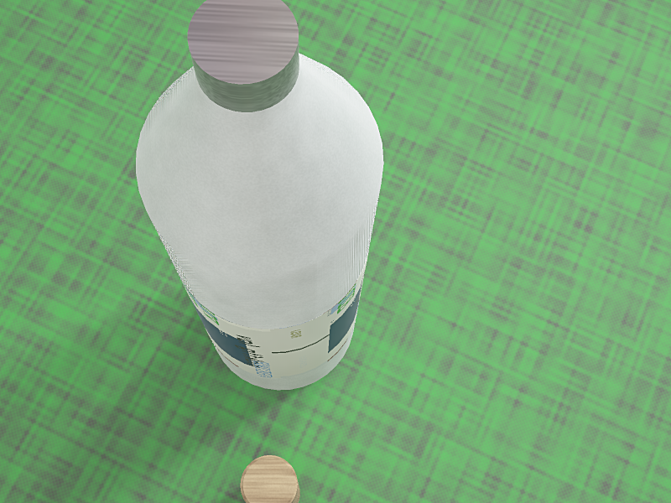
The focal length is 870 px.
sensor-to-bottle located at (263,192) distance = 270 mm.
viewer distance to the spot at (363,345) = 525 mm.
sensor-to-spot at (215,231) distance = 284 mm.
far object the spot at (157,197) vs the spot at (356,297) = The spot at (356,297).
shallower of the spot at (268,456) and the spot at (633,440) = The spot at (268,456).
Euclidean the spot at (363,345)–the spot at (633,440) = 168 mm.
